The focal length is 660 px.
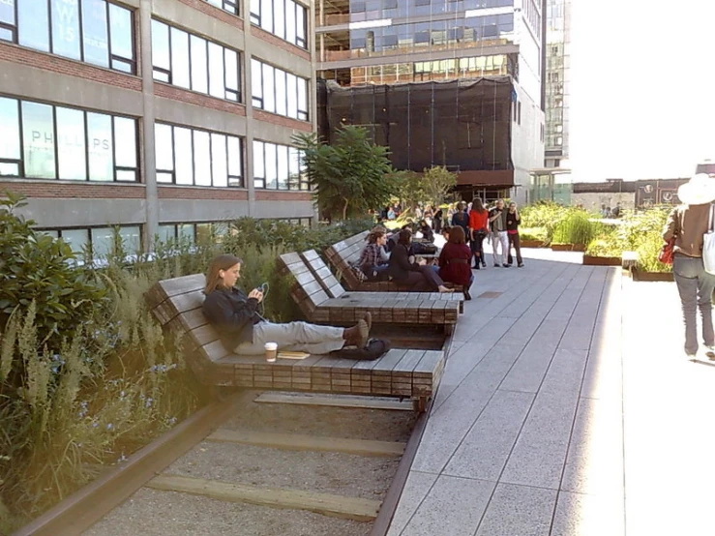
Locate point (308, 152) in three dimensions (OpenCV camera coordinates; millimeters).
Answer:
(-1396, -3270, 18578)

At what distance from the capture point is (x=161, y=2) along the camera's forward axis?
24.1 metres

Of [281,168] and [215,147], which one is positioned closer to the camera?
[215,147]

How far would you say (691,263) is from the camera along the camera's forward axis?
6254 millimetres

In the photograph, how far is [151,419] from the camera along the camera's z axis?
448 centimetres

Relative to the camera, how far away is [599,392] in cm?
536

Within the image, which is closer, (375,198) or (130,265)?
(130,265)

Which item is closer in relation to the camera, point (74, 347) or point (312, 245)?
point (74, 347)

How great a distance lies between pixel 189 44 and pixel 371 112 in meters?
29.1

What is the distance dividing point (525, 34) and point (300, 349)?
56.9 m

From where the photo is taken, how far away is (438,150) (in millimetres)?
52250

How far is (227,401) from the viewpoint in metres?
5.17

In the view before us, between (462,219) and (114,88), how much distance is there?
43.8 ft

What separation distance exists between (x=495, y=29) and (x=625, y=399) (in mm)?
52307

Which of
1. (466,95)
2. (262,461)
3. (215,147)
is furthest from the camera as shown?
(466,95)

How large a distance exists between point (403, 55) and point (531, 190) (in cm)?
1646

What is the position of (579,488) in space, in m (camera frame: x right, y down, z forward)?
(1.23, 1.22, 3.65)

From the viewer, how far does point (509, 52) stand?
5212 cm

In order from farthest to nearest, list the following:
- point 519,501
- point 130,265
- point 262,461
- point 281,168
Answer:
point 281,168, point 130,265, point 262,461, point 519,501

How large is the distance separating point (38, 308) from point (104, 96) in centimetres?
1948

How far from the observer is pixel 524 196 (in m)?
57.0

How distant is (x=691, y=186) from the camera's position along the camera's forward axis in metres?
6.30

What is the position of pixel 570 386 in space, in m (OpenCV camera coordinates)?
(1.79, 1.00, 5.54)
